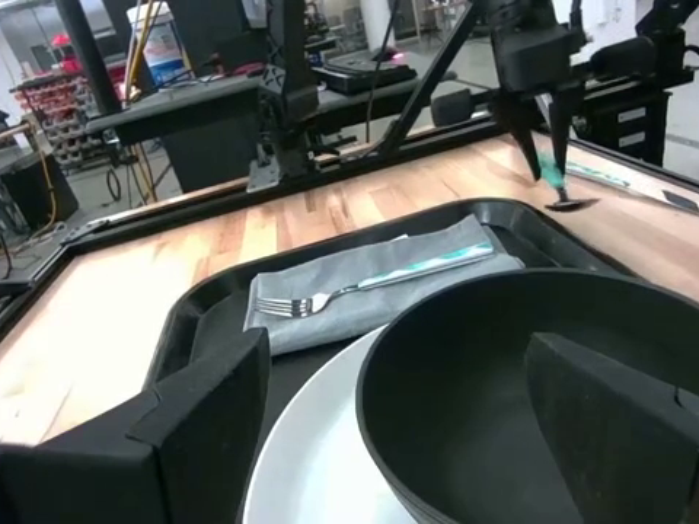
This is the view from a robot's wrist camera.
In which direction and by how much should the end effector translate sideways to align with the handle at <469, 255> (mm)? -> 89 millimeters to the right to line up with the handle at <469, 255>.
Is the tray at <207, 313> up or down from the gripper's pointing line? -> For pointing at the tray at <207, 313>, the required vertical shift in the gripper's frame is down.
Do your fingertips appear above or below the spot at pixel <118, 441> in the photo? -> In the photo, the fingertips are above the spot at pixel <118, 441>.
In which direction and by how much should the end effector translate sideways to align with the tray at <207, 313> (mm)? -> 155 millimeters to the left to line up with the tray at <207, 313>.
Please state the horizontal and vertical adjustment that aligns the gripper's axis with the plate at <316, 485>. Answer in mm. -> The in-plane displacement from the gripper axis to the plate at <316, 485> amounts to 30 millimeters to the left and 133 millimeters down.
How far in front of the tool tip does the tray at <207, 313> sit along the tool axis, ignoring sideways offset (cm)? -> Close to 31.9 centimeters.
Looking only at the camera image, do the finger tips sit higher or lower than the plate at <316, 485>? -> In the camera image, the finger tips appear higher than the plate at <316, 485>.
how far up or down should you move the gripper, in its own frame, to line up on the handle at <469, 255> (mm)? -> In gripper coordinates, the vertical correction needed to align with the handle at <469, 255> is 77 millimeters down.
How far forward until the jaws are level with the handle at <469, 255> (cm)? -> Around 29.5 centimeters to go.
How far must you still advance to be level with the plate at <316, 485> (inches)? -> Roughly 3.6 inches.
